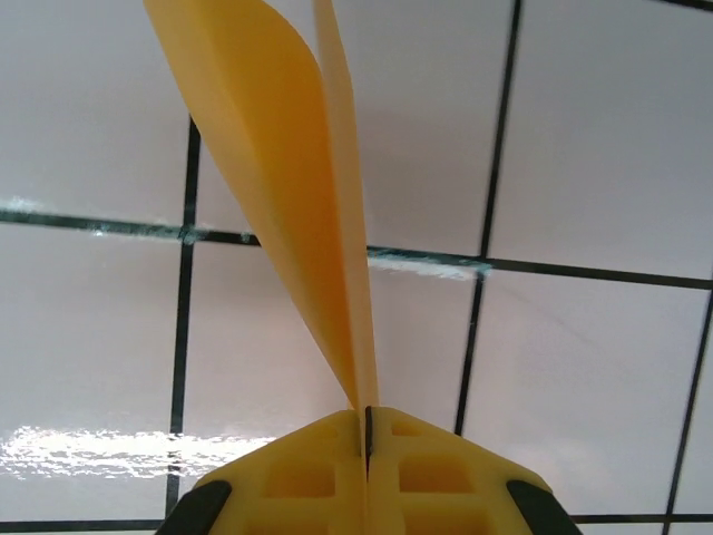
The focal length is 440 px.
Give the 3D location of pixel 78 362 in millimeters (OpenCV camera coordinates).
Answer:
(-88, 29, 139)

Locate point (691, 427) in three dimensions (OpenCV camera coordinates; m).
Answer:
(0.139, 0.065, 0.181)

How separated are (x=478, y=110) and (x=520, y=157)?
2.2 cm

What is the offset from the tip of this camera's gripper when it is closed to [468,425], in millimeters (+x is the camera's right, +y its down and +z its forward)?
(40, 23, 71)

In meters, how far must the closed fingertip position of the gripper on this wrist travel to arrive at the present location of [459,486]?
0.026

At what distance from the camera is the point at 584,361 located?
169 mm

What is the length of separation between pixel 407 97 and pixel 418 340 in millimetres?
83

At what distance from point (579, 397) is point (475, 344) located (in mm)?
50

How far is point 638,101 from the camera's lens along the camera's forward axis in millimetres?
158

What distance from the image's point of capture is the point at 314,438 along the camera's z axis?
0.076 m

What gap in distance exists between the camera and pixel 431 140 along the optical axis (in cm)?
14.8

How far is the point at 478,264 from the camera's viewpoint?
15.6 cm

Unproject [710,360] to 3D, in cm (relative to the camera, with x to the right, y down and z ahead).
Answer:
(14.5, 3.6, 17.8)

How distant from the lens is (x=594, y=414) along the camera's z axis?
0.173 meters

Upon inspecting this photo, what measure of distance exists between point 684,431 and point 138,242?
0.730ft

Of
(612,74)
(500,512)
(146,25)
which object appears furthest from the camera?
(612,74)

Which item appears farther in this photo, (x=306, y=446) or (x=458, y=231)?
(x=458, y=231)

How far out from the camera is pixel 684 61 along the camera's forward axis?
15.9 centimetres

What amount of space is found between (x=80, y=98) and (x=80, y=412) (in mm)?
98

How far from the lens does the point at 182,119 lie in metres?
0.134

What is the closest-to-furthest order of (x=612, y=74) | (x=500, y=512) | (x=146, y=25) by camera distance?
1. (x=500, y=512)
2. (x=146, y=25)
3. (x=612, y=74)

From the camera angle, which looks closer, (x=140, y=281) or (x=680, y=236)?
(x=140, y=281)

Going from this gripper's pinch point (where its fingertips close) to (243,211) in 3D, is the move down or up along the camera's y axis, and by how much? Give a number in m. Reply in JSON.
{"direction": "up", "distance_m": 0.053}

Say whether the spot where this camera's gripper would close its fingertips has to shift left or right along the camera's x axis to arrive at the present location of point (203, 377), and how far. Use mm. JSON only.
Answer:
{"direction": "left", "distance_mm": 53}

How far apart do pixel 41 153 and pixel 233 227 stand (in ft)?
0.194

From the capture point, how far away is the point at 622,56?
155 millimetres
